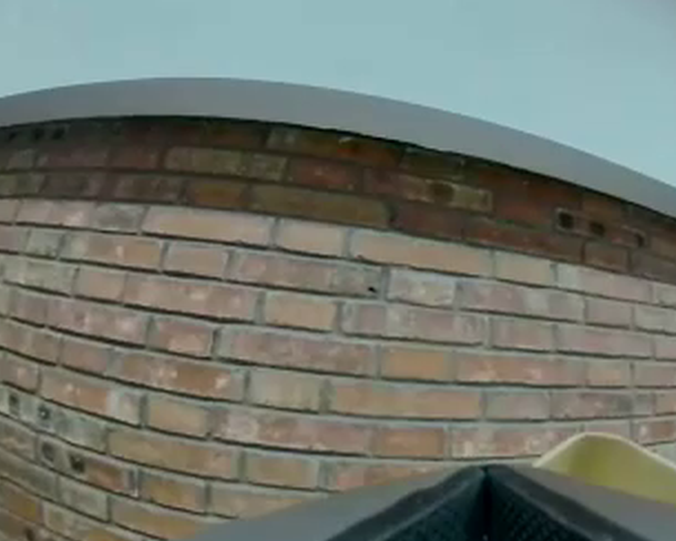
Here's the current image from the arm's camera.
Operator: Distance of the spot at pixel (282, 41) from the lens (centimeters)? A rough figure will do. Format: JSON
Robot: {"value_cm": 48}
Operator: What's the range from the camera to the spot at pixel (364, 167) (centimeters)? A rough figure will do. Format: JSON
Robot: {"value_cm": 57}
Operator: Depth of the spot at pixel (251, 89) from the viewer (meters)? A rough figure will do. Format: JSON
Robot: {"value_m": 0.48}
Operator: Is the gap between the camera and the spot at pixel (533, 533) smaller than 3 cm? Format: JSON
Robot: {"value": false}
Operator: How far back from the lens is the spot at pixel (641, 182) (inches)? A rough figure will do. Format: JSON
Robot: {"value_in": 16}
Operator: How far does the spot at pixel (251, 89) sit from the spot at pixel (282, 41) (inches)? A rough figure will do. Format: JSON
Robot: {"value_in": 3}
